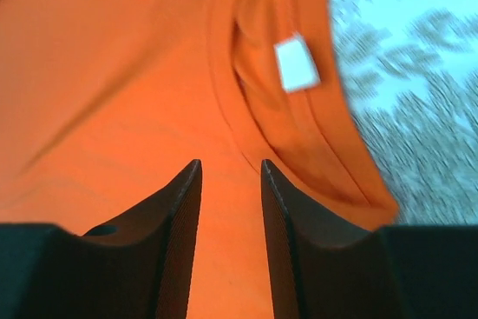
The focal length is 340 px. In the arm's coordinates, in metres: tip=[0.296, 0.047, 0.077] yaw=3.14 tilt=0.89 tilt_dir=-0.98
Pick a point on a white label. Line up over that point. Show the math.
White label: pixel (296, 64)
Where the gripper would land: (294, 139)
Gap right in the image ≈ 0.004 m
Gap up in the image ≈ 0.043 m
Image right, in the arm's axes = (cos(yaw), sin(yaw)) = (cos(3.14), sin(3.14)) = (-1.000, 0.002)
Image up, in the arm's axes = (-sin(yaw), cos(yaw)) = (-0.002, -1.000)
Move = gap right × image right + gap up × image up = 0.004 × (-1.000, 0.002) + 0.043 × (-0.002, -1.000) = (-0.004, -0.043) m
Target = tip + move = (0.296, 0.047) + (-0.004, -0.043) = (0.292, 0.004) m
Distance to move = √((-0.004)² + (-0.043)²) = 0.043 m
Lined up before moving (within 0.02 m)? 0.043 ≥ 0.02, so no
